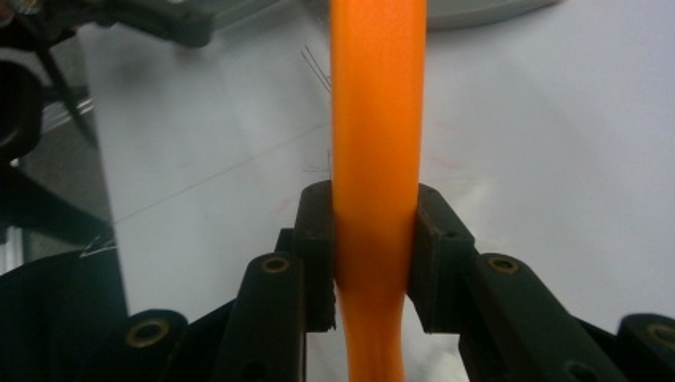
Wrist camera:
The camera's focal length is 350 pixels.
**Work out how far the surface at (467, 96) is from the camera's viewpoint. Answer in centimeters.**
21.5 cm

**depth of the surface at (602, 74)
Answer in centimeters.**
20.2 cm

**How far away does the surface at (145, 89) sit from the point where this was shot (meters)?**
0.263 m

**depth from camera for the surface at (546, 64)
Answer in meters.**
0.210 m

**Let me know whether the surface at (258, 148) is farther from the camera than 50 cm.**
no

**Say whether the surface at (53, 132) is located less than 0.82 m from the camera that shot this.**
no

